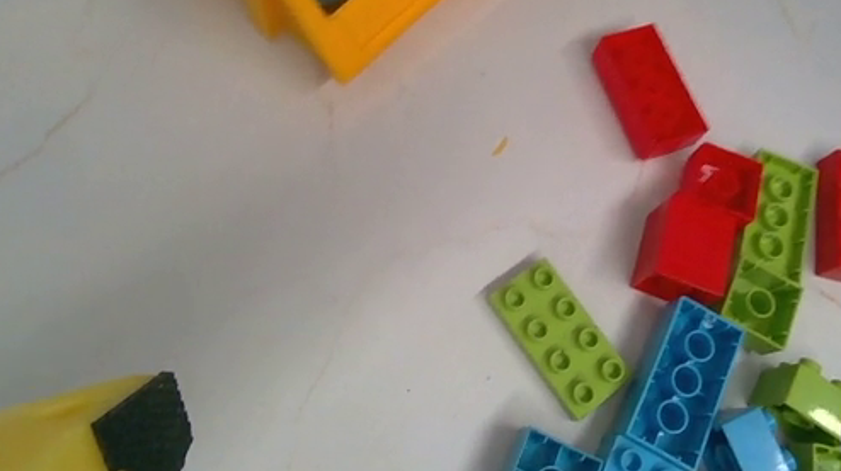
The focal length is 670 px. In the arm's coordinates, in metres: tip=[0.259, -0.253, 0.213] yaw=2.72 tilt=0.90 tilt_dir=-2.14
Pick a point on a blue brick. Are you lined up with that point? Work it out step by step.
Blue brick: pixel (675, 397)
Going straight down, the gripper lands at: (425, 450)
Error right in the picture ~ 0.101 m
Error up in the picture ~ 0.019 m
Picture right, in the arm's axes = (cos(yaw), sin(yaw)) = (cos(2.72), sin(2.72)) = (-0.912, 0.409)
Picture up, in the arm's axes = (-sin(yaw), cos(yaw)) = (-0.409, -0.912)
Move = error right * picture right + error up * picture up = 0.101 * (-0.912, 0.409) + 0.019 * (-0.409, -0.912) = (-0.100, 0.024) m
New position = tip + move = (0.259, -0.253) + (-0.100, 0.024) = (0.159, -0.229) m
Distance to move = sqrt((-0.100)**2 + 0.024**2) = 0.103 m
Lined up (within 0.02 m)? 0.103 >= 0.02, so no
